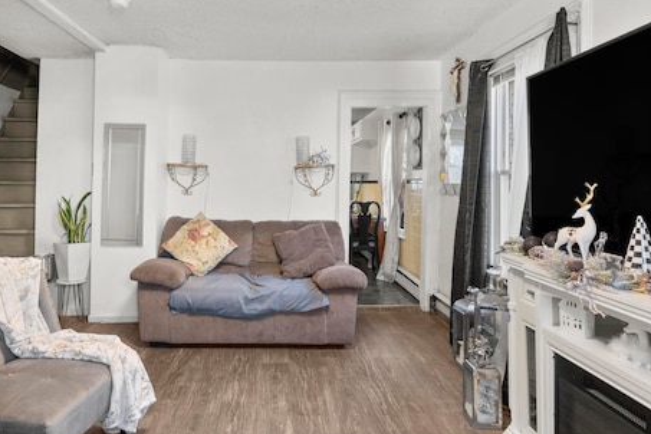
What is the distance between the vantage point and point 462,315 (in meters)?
3.07

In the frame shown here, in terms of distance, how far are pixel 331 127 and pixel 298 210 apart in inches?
36.5

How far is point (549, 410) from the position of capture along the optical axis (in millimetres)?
1843

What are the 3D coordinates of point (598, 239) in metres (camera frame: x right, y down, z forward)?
(1.07, 0.08, 1.74)

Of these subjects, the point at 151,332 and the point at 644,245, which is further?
the point at 151,332

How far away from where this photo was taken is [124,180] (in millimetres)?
3469

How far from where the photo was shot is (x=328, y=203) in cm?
406

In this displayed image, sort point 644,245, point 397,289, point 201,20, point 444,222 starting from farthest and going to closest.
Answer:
point 397,289 → point 444,222 → point 201,20 → point 644,245

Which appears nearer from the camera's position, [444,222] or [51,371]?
[51,371]

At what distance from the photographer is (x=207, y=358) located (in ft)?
9.57

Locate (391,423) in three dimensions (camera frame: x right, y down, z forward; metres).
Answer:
(0.33, 1.10, 2.29)

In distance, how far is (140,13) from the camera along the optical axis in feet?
8.63

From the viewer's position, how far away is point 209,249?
3443 mm

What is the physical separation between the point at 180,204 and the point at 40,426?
2.69 m

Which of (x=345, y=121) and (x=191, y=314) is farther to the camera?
(x=345, y=121)

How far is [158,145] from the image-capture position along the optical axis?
3.48 meters

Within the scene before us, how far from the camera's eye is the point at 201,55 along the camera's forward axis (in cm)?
361

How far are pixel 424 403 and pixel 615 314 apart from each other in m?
1.35

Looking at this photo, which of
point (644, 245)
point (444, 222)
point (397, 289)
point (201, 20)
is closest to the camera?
point (644, 245)

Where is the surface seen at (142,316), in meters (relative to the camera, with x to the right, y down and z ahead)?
(-1.43, 0.77, 2.95)

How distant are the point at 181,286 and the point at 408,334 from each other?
198 centimetres

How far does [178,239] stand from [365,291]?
2409mm

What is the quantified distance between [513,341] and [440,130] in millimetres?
2358
